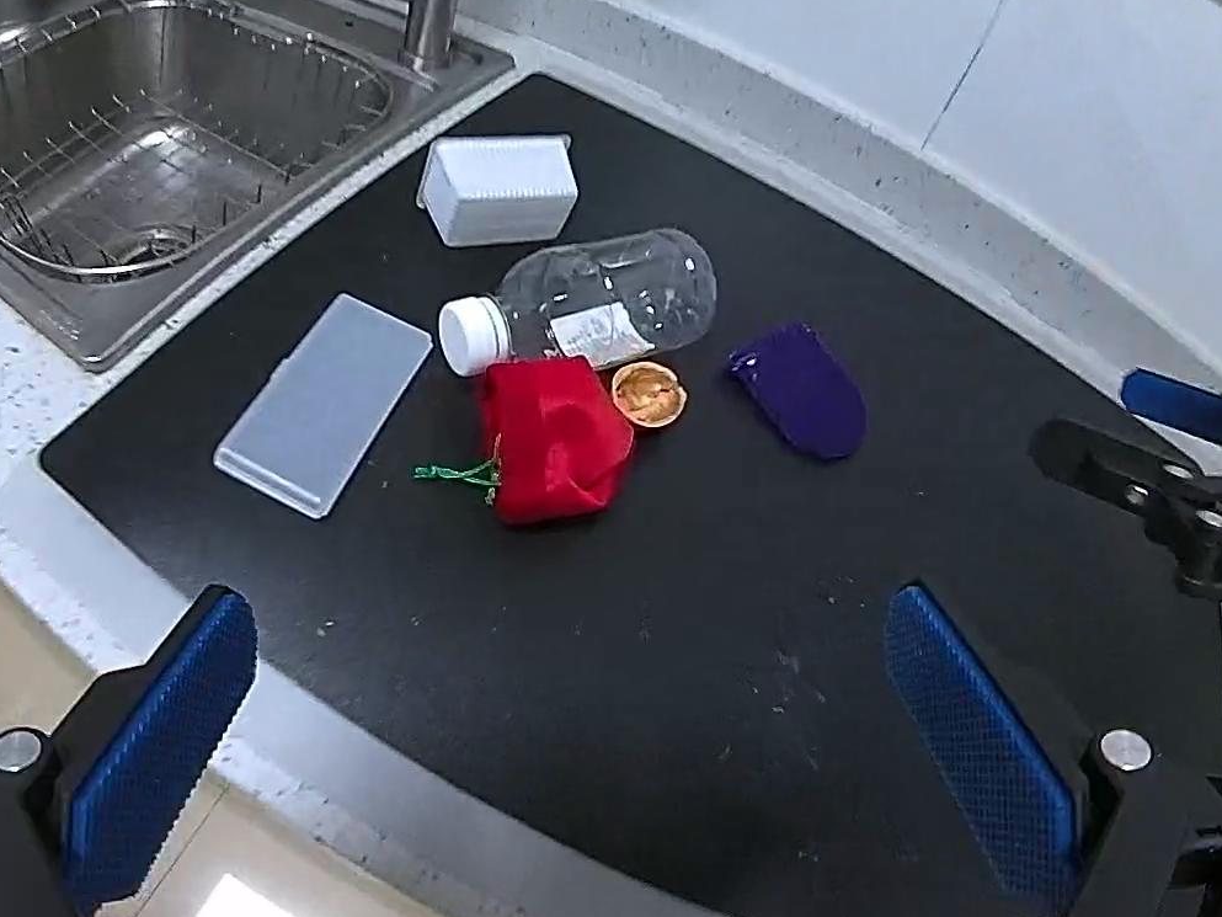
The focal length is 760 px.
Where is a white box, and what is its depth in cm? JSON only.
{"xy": [499, 188], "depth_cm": 37.1}
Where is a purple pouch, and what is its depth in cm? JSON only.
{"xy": [800, 389], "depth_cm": 37.6}
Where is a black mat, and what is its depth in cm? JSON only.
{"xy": [628, 666], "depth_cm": 27.0}
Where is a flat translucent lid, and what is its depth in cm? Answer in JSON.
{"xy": [323, 404], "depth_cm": 30.0}
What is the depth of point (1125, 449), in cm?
16.5
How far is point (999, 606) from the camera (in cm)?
33.0
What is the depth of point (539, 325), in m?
0.314
